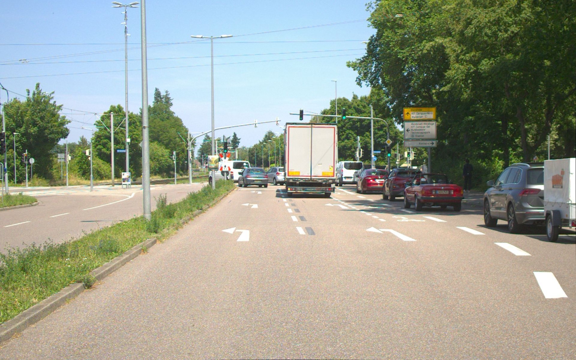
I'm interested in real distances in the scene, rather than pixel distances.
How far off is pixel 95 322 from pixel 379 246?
10244 millimetres

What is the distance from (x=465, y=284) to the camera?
43.4 feet

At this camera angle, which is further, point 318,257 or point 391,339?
point 318,257

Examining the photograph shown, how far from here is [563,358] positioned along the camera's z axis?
26.9 feet

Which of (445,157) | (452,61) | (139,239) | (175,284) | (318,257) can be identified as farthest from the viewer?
(445,157)

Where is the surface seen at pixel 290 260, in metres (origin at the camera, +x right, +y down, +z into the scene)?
(0.07, 1.35, 16.50)

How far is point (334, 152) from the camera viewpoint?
2011 inches

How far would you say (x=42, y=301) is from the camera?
1083cm

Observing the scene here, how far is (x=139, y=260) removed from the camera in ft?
54.5

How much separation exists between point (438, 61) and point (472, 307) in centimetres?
4907

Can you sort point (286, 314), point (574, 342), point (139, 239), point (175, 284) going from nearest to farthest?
point (574, 342), point (286, 314), point (175, 284), point (139, 239)

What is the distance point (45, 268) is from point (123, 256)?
2041 mm

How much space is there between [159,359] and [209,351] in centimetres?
51

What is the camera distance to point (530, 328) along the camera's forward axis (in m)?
9.61

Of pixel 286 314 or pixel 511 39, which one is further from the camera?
pixel 511 39

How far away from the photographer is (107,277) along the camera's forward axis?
535 inches

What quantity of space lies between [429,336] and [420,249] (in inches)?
382

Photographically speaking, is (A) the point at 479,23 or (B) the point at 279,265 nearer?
(B) the point at 279,265

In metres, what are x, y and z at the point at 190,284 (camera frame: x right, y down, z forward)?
(-1.23, 1.39, 13.30)

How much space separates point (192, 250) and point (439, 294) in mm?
7571

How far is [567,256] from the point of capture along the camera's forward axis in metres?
17.6

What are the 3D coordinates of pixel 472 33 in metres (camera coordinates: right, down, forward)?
(9.24, -7.04, 50.93)

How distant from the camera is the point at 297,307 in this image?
36.4 ft
